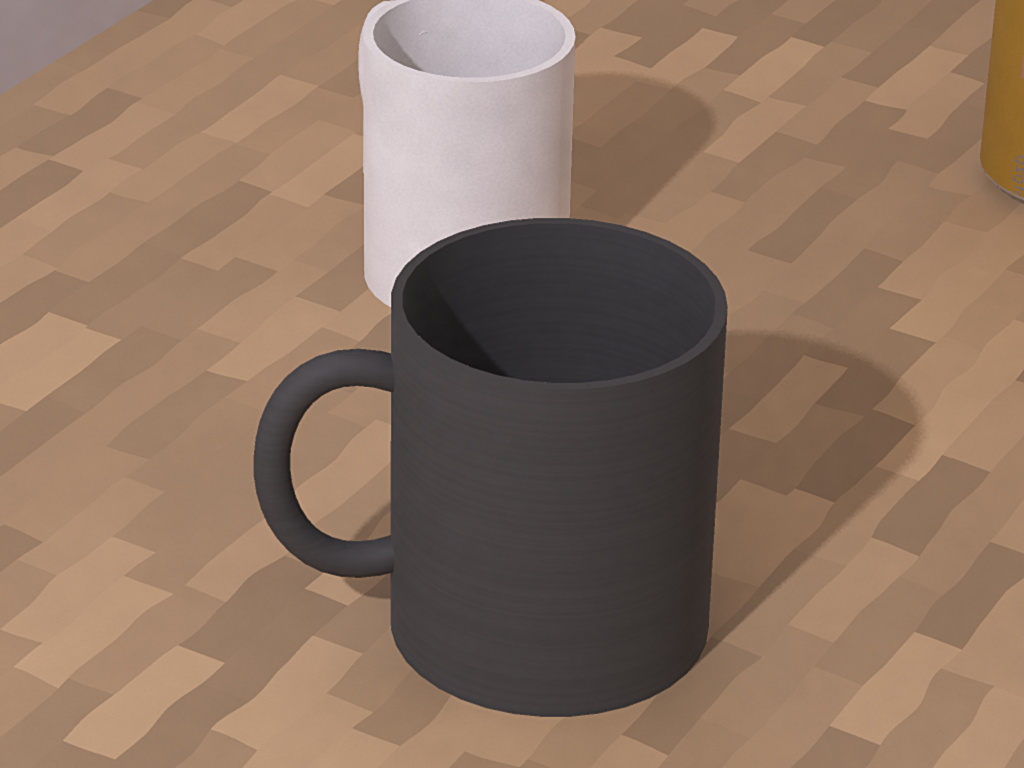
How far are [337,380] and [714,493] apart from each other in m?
0.106

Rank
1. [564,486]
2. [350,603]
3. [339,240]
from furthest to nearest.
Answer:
[339,240]
[350,603]
[564,486]

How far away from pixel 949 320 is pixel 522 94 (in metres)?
0.158

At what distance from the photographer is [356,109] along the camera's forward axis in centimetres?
123.1

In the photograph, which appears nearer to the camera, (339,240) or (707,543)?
(707,543)

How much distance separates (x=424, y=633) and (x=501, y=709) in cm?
2.9

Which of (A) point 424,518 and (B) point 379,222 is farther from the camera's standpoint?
(B) point 379,222

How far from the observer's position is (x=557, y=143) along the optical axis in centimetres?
109.2

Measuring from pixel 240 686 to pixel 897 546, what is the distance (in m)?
0.196

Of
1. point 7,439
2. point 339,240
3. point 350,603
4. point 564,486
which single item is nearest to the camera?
point 564,486

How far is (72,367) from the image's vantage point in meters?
1.082

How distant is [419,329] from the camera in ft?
3.104

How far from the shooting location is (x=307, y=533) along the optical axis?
3.101 feet

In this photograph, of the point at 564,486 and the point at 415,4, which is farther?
the point at 415,4

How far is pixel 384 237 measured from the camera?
1106mm

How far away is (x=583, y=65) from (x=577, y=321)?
308 millimetres

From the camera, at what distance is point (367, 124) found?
1096mm

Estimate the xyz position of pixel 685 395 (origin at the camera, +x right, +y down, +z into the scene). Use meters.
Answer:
(0.044, 0.003, 0.900)

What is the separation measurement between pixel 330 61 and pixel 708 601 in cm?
36.9

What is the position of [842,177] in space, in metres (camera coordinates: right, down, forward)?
(0.112, -0.070, 1.195)

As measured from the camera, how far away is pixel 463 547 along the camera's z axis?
0.917 m

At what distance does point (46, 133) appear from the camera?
1.211 m

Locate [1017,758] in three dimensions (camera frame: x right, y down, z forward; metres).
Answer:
(0.133, 0.098, 0.926)
